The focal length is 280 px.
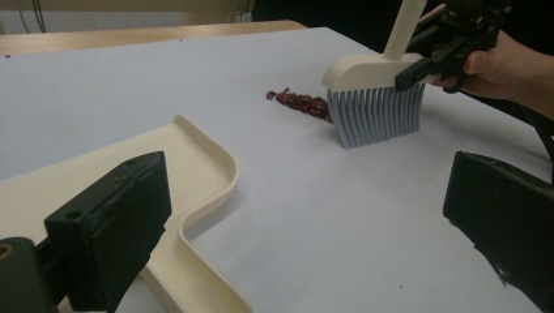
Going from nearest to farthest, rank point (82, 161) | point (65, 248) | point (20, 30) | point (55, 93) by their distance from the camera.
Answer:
point (65, 248) < point (82, 161) < point (55, 93) < point (20, 30)

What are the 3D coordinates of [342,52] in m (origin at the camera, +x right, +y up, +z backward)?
(0.131, 0.207, -0.562)

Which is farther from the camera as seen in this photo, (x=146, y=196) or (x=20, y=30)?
(x=20, y=30)

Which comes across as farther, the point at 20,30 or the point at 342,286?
the point at 20,30

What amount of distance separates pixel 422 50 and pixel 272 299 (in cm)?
32.4

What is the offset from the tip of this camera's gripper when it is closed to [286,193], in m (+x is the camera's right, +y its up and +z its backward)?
(-0.002, -0.029, -0.125)

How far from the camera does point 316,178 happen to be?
26.0 cm

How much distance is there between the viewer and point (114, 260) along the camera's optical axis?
0.063 metres

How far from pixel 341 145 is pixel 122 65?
269 millimetres

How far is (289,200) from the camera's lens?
0.232 metres

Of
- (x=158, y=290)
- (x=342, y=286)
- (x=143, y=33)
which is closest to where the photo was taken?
(x=158, y=290)

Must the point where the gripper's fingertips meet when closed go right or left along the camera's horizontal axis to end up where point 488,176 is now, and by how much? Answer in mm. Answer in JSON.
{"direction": "right", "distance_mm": 48}

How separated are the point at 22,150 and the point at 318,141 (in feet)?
0.824

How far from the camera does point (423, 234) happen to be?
0.239 metres

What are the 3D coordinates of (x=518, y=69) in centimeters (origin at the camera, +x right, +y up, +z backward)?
(28.5, 10.3, -33.2)

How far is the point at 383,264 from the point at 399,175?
0.386 feet

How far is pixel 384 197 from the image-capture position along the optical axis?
26.3 cm

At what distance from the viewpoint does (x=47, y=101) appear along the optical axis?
0.252 meters

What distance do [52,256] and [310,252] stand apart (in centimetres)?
16.4

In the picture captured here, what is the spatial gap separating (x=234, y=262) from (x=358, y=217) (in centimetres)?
11.1

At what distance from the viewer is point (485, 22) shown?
11.85 inches

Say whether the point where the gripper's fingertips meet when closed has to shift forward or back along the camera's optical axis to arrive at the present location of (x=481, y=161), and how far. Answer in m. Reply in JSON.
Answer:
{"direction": "back", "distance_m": 0.032}

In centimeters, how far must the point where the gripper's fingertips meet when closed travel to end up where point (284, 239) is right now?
10.7

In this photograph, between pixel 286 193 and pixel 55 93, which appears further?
pixel 55 93

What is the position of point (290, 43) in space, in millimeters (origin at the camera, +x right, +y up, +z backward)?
(26, 213, -533)

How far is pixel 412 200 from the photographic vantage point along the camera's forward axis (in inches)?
10.59

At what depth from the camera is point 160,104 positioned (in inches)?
11.32
